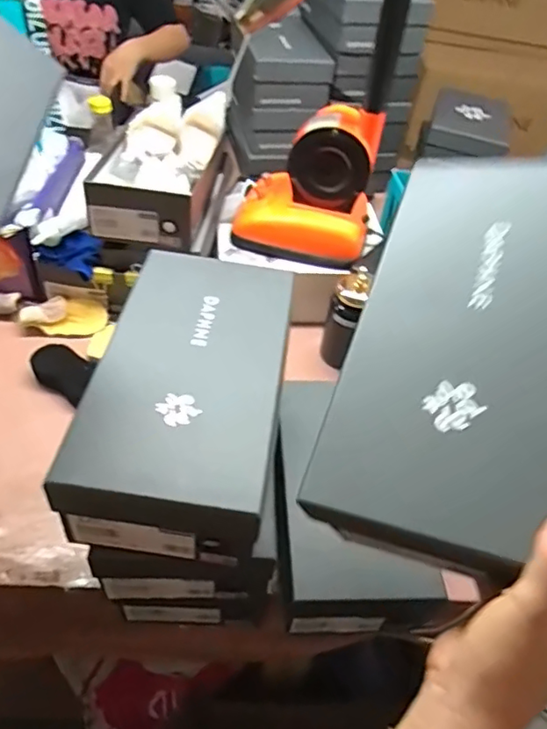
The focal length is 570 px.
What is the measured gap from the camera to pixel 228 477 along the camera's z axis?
42.9cm

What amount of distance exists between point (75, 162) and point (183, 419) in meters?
0.792

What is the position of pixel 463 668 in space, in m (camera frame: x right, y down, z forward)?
(0.096, 0.153, 0.289)

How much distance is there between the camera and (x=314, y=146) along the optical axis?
0.847m

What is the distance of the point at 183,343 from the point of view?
0.523 m

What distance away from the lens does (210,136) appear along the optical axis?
0.981 metres

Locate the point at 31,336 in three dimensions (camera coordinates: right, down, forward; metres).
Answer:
(-0.385, -0.044, 0.906)

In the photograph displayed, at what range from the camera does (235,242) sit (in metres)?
0.949

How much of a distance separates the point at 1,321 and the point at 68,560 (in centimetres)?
44.6

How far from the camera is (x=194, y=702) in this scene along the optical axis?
86.9cm

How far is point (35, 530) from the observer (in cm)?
69.4

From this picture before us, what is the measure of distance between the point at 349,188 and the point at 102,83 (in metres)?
0.856

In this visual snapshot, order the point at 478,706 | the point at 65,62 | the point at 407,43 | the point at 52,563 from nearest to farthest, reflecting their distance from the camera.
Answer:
the point at 478,706 < the point at 52,563 < the point at 407,43 < the point at 65,62

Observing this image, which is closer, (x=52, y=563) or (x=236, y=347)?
(x=236, y=347)

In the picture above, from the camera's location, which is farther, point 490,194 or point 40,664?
point 40,664

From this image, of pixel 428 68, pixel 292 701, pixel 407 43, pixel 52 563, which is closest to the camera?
pixel 52 563

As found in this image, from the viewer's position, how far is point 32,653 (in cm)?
72.2

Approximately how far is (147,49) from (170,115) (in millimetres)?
605

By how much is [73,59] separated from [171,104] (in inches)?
28.99

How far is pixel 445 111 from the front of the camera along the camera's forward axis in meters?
1.460

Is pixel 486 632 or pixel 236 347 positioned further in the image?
pixel 236 347

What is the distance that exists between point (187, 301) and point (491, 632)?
388 millimetres

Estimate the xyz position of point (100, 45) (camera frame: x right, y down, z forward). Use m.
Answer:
(-0.463, -0.854, 1.521)
